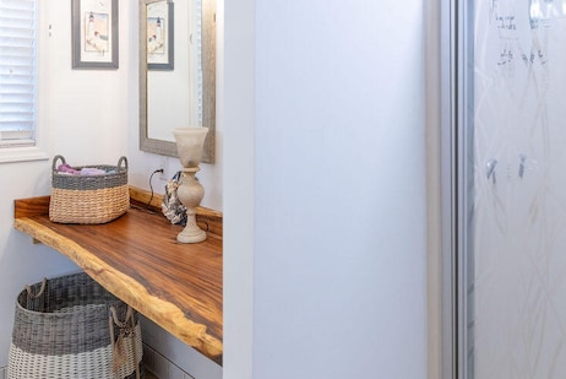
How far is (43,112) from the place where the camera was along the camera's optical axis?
267 cm

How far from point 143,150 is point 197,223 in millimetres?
539

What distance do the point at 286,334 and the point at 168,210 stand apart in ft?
4.44

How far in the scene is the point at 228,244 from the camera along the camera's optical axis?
45.8 inches

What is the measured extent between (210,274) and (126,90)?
1380 millimetres

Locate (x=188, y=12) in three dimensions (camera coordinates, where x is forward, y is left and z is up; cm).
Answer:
(240, 38, 71)

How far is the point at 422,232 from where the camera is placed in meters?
1.47

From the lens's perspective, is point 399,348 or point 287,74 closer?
point 287,74

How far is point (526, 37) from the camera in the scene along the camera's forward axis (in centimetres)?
135

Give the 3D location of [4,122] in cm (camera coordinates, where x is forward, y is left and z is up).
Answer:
(260, 120, 29)

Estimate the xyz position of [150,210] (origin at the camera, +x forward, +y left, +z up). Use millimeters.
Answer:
(2712, 604, -96)

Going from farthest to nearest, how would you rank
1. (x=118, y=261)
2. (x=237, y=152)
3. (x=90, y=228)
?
(x=90, y=228), (x=118, y=261), (x=237, y=152)

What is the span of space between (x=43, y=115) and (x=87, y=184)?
1.44 feet

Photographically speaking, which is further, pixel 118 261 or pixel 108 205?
pixel 108 205

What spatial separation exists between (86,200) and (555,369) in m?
1.88

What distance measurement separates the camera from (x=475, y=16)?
1.41 meters

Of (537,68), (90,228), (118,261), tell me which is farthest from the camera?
(90,228)

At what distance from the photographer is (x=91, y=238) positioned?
227cm

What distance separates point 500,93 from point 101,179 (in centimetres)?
171

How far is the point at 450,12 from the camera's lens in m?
1.40

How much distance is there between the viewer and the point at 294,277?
1.17 metres

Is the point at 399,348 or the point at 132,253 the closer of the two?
the point at 399,348

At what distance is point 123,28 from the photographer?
2828 millimetres
